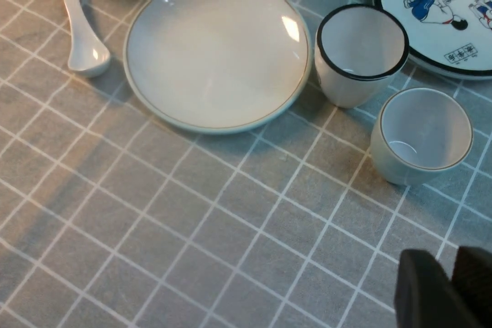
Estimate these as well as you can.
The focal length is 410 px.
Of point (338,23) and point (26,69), point (26,69) is lower.
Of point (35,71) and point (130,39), point (130,39) is higher.
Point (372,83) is 3 inches above the tabletop.
